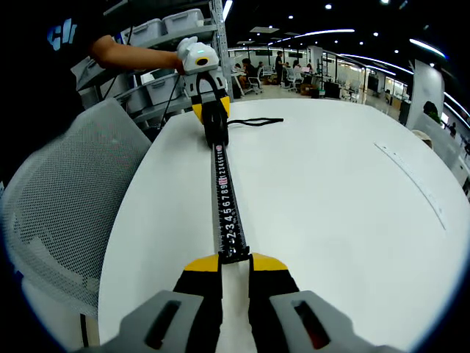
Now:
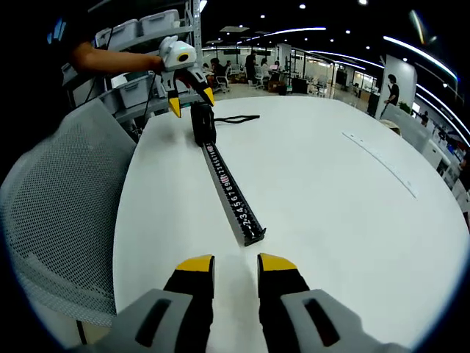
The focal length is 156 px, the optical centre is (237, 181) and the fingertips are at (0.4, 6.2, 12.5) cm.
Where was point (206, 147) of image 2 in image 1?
[215, 147]
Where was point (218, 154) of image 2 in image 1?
[225, 154]
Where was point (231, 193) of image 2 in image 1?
[225, 198]
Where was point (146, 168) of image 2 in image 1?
[157, 168]
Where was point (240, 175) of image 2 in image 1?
[252, 179]
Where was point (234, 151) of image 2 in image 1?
[253, 154]
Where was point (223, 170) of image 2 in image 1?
[225, 171]
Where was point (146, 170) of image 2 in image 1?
[156, 170]
